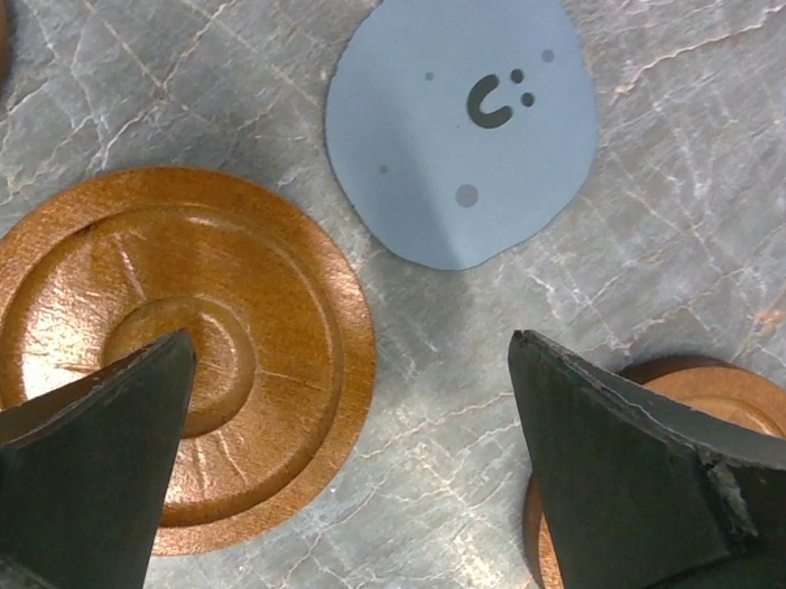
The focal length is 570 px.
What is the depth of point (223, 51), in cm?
15.1
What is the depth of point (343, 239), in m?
0.165
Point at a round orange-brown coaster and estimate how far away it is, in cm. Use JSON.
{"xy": [705, 383], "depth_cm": 18.2}
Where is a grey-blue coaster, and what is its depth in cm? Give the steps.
Location: (460, 116)
Edges: (360, 215), (564, 12)
Span in the image = sqrt((564 - 360)^2 + (215 - 12)^2) = 288 px
Actual span: about 8.6 cm
Depth = focal length * actual span / span in the image = 570 * 8.6 / 288 = 17.0 cm
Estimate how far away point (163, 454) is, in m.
0.126
